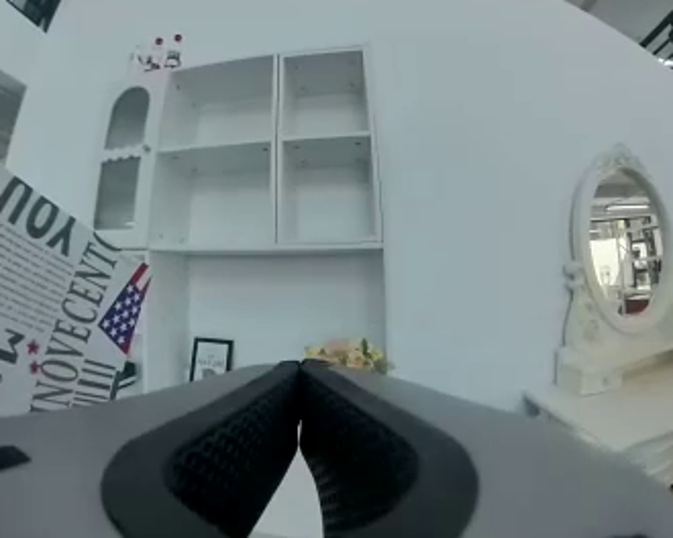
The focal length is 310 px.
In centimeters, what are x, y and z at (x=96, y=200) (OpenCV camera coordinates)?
(-80.8, -20.1, 84.7)

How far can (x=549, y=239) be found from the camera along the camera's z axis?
1024 millimetres

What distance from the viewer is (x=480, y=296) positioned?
1.026 meters

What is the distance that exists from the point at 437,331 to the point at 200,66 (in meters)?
1.206

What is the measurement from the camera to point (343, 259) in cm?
105.8

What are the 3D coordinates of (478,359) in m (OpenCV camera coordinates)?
(0.475, 0.315, 1.021)

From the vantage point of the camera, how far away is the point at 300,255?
1.066 meters

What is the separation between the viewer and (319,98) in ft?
3.460

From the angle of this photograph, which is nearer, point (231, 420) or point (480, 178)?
point (231, 420)

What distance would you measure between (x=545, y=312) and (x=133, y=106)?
5.351 ft

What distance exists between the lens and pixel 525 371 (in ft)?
3.332

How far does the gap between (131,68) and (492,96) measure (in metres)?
1.451

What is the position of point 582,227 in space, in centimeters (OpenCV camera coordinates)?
(88.7, -11.2, 97.0)

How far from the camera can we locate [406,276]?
40.72 inches

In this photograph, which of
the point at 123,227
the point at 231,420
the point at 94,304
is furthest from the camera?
the point at 123,227

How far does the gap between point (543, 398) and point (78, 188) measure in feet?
6.614

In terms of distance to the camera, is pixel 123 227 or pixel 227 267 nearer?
pixel 123 227

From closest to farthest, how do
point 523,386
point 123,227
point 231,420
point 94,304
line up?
point 231,420
point 94,304
point 123,227
point 523,386

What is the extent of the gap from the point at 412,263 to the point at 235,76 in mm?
910

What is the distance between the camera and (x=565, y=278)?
40.03 inches

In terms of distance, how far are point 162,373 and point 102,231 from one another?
509 millimetres

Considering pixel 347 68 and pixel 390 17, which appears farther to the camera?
pixel 390 17

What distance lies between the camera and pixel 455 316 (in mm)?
1027
